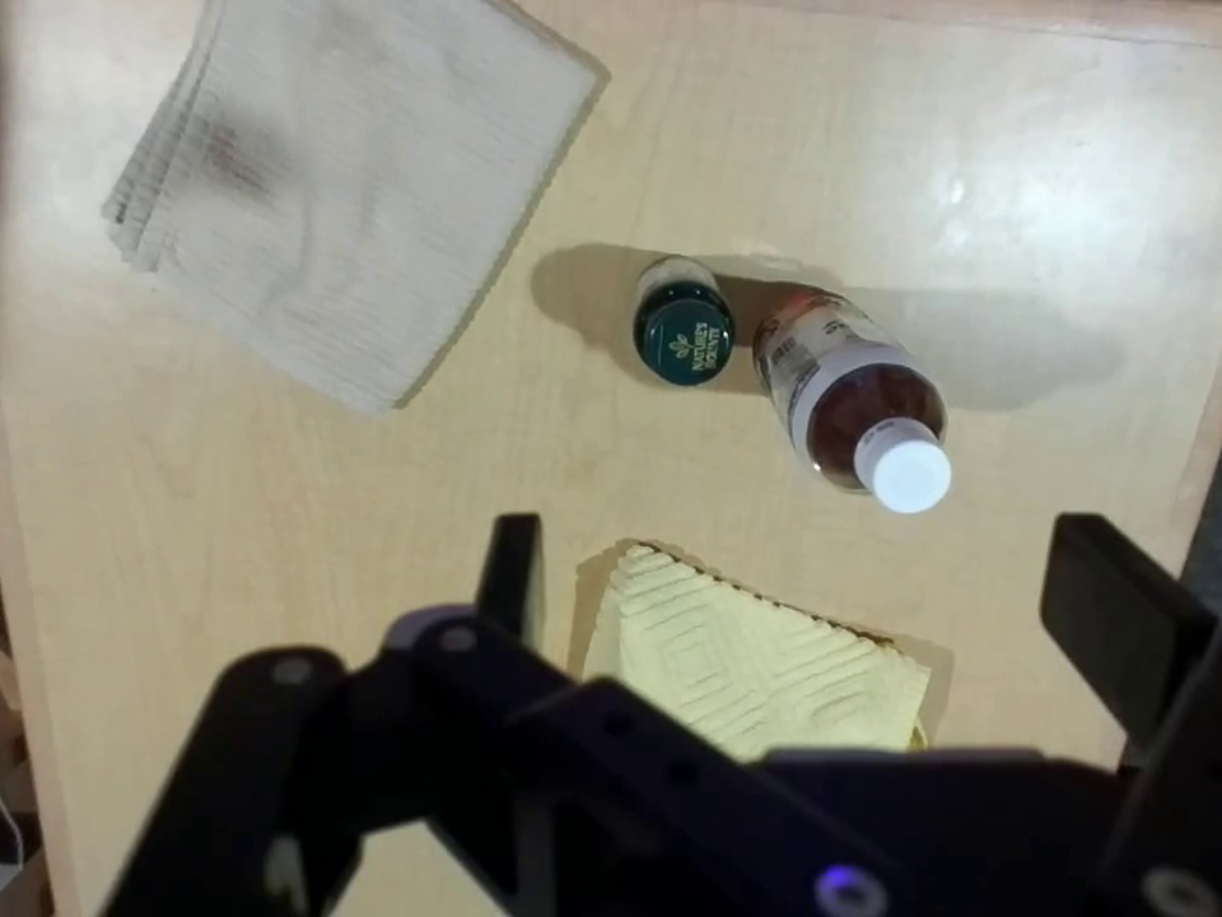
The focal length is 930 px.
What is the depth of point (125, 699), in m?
0.628
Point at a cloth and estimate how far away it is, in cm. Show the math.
Position in the image: (357, 138)
Endpoints: (181, 67), (505, 250)
Apparent size = sqrt((505 - 181)**2 + (250 - 67)**2) = 372 px
Physical size ~ 18.8 cm
Distance from the camera = focal length * physical size / apparent size = 930 * 18.8 / 372 = 47.0 cm
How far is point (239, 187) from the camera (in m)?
0.499
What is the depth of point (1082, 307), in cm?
53.0
